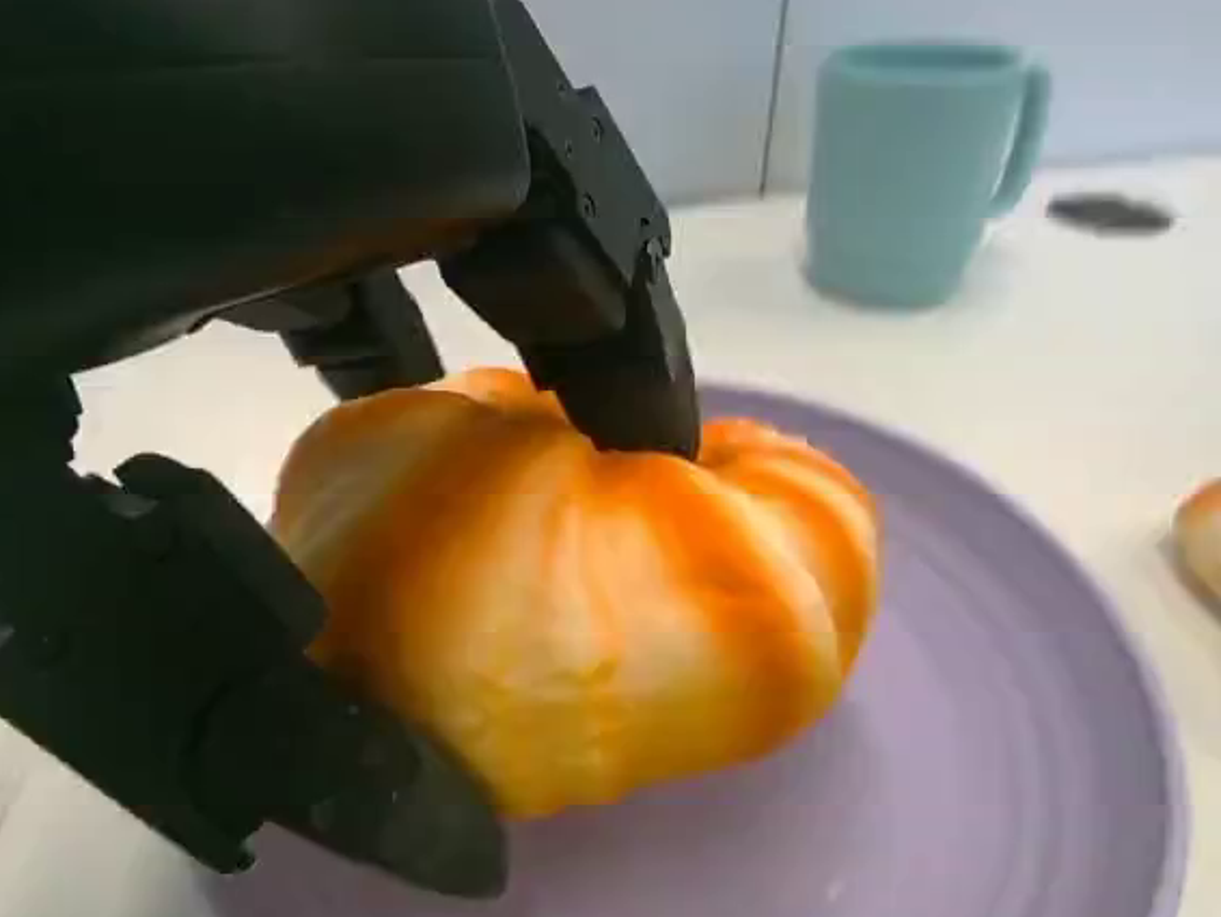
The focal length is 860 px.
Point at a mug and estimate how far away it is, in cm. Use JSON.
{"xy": [926, 128], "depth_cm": 30.8}
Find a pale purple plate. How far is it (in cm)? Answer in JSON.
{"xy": [989, 790], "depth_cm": 17.3}
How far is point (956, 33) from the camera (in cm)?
42.2
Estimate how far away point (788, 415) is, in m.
0.258
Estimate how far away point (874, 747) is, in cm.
18.6
